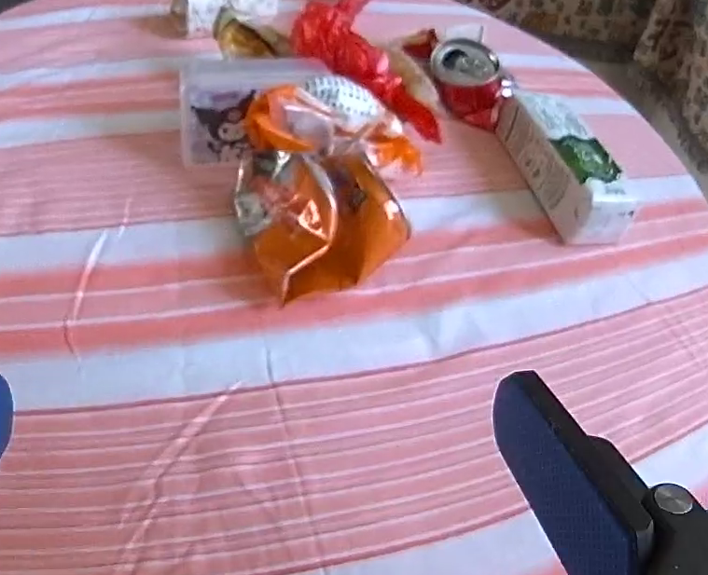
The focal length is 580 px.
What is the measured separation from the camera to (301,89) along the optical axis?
10.68 inches

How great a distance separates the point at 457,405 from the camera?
0.25m

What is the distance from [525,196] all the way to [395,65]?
130 millimetres

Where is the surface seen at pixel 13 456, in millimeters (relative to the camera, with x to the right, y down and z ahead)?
(-128, 71, 189)

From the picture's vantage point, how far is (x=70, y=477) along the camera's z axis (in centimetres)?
19.1

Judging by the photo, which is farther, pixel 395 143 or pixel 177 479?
pixel 395 143

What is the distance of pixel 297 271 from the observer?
0.26 m

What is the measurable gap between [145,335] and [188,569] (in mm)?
105

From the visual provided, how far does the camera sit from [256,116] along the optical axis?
26.9cm

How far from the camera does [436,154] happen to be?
1.192 ft

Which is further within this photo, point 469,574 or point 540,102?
point 540,102

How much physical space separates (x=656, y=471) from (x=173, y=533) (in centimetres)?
21.3

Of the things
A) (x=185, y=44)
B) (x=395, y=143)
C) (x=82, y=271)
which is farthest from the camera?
(x=185, y=44)

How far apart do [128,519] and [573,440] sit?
0.16 metres

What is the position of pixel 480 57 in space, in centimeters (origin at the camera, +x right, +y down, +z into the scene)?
(9.9, -16.5, 39.4)

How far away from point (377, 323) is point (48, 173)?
202 millimetres

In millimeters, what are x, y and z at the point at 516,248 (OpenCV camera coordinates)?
(92, -20, 317)

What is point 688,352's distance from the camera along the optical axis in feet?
0.95

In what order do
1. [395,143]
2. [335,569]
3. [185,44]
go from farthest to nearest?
[185,44]
[395,143]
[335,569]

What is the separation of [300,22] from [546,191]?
183 millimetres

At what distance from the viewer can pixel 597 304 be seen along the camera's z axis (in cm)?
30.0

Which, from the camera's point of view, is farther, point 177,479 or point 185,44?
point 185,44

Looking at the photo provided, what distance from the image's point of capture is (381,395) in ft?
0.80
